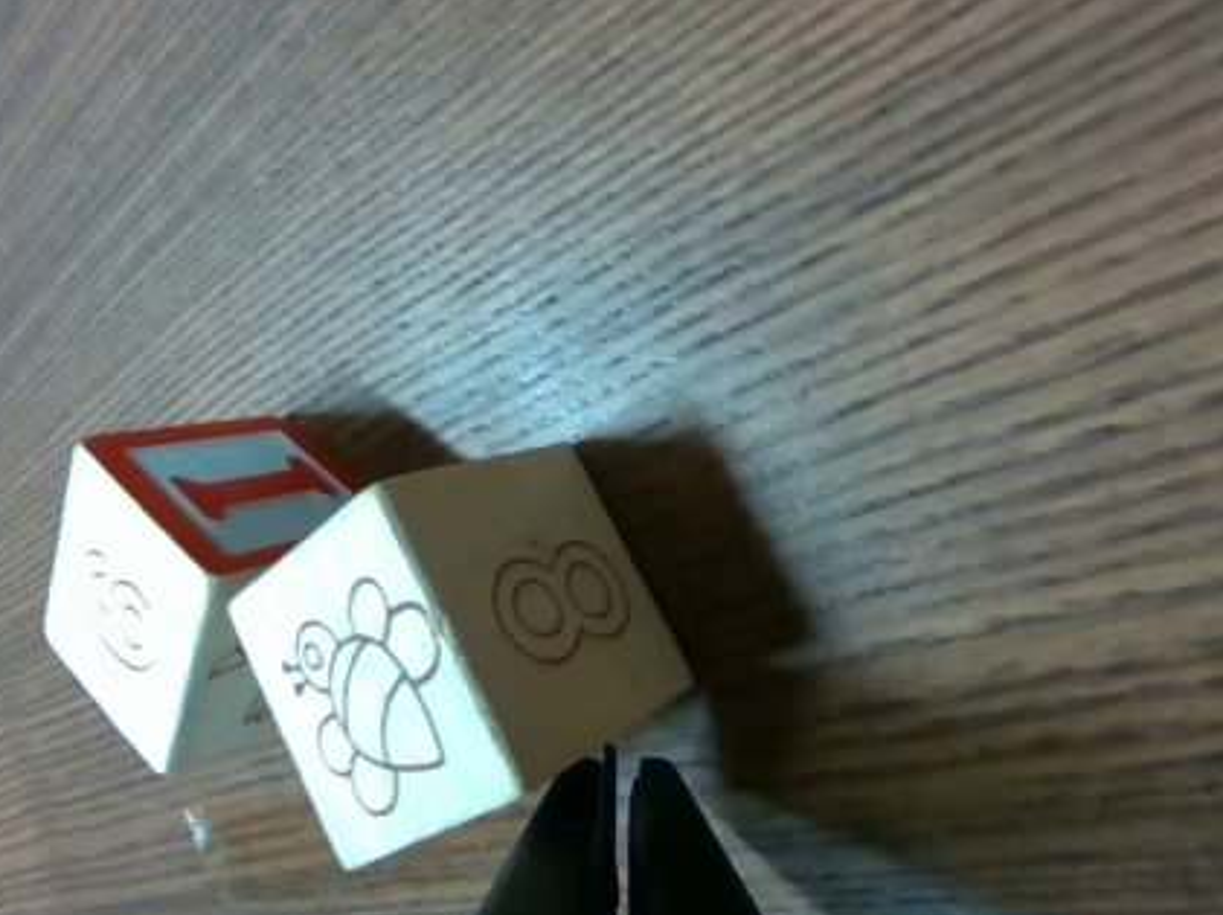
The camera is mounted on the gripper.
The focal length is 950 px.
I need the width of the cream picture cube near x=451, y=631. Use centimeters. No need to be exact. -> 4
